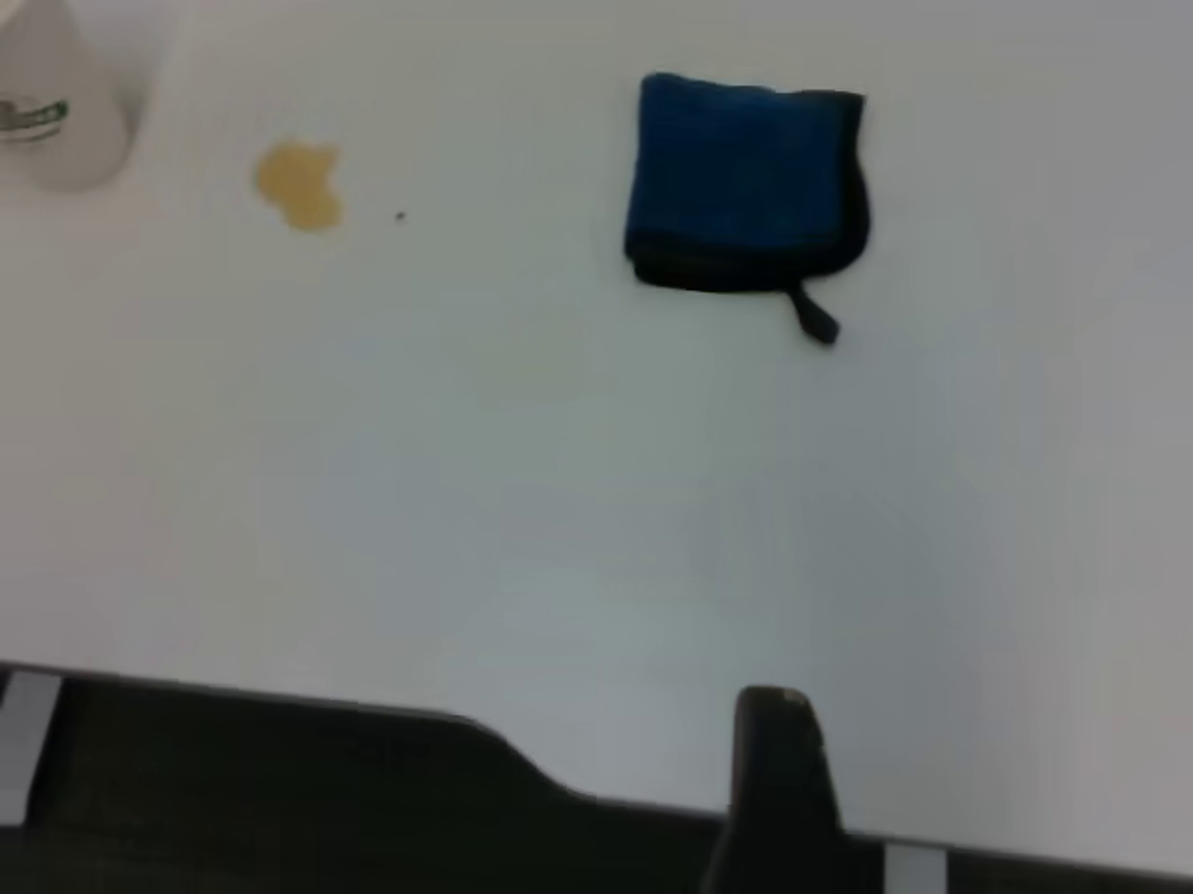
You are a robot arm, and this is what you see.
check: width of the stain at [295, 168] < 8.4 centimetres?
Yes.
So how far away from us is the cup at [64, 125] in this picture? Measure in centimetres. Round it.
55 centimetres.
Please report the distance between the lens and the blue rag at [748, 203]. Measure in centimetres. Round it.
54 centimetres.
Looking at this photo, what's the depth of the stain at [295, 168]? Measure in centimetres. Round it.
59 centimetres.
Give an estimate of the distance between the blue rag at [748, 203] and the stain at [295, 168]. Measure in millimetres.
232 millimetres.
